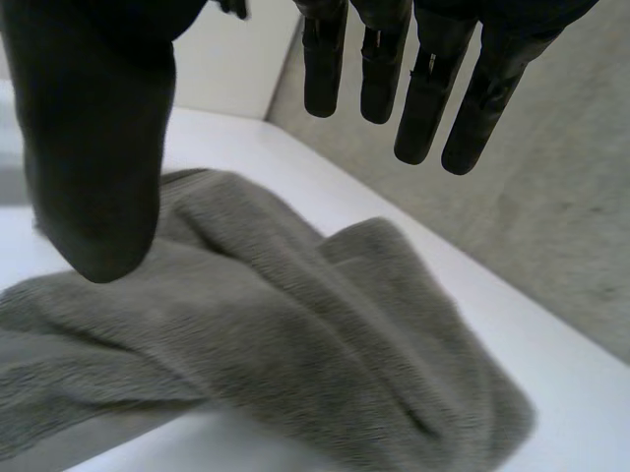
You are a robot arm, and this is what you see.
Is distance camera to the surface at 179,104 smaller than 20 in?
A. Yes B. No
B
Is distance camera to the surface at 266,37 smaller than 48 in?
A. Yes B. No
A
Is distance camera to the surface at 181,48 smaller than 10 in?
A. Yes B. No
B
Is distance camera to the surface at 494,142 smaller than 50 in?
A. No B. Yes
B
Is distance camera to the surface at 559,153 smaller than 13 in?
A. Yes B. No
B
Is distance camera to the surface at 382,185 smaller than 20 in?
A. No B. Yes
A
